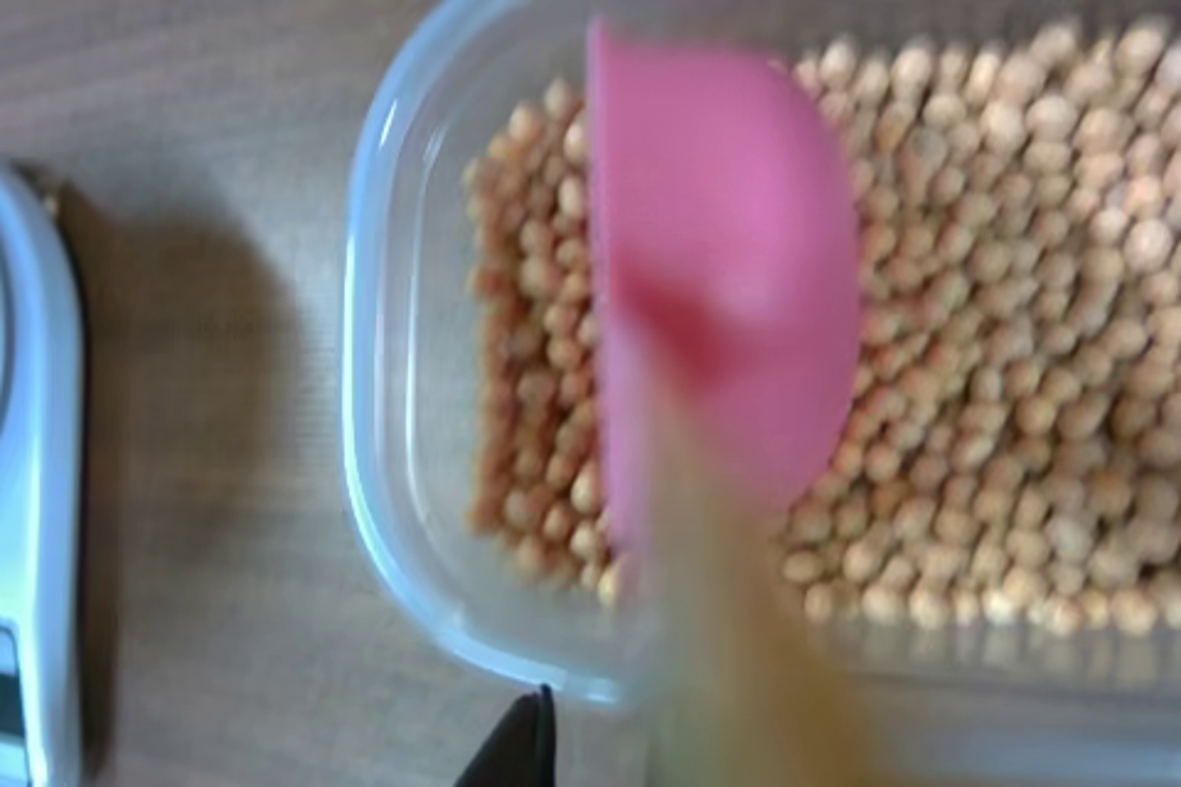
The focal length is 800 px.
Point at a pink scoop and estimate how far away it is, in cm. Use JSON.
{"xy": [722, 183], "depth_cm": 11.7}
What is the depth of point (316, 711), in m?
0.23
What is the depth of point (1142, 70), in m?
0.12
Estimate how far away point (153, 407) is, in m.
0.25
